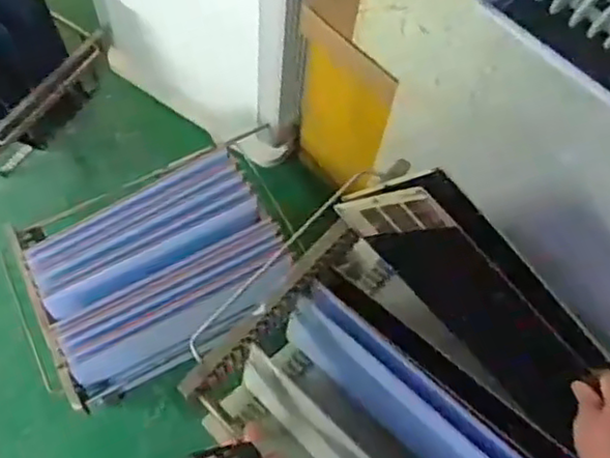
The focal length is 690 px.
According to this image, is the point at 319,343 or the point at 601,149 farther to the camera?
the point at 319,343

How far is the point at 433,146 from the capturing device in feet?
3.127

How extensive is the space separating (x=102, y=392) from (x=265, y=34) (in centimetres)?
79.0

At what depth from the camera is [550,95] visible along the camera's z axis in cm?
73.1

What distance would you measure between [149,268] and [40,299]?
8.97 inches

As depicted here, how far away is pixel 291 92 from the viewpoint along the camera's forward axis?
147.1 centimetres

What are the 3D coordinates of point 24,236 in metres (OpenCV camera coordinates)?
(-0.601, 0.016, 1.437)

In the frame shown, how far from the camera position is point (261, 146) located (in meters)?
1.674

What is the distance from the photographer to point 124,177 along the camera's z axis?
199.3 cm

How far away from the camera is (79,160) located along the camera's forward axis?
1703mm

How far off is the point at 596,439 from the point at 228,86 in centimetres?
111.0

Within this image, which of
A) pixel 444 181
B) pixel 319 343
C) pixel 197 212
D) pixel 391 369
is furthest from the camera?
pixel 197 212

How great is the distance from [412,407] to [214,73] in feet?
3.135

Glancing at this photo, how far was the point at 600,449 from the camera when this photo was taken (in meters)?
0.699

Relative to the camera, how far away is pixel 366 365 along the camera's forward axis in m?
0.874

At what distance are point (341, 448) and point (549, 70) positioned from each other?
0.487 m

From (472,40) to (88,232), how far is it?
0.863 meters

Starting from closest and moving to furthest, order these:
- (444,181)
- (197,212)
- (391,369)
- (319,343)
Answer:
1. (444,181)
2. (391,369)
3. (319,343)
4. (197,212)

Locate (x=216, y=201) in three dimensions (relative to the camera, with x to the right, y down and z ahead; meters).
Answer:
(-0.185, -0.059, 1.424)

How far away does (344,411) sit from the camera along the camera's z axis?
1036mm

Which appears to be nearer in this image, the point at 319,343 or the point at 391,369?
the point at 391,369

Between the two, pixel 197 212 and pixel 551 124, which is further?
pixel 197 212

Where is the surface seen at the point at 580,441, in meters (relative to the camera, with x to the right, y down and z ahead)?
(0.256, 0.197, 0.707)
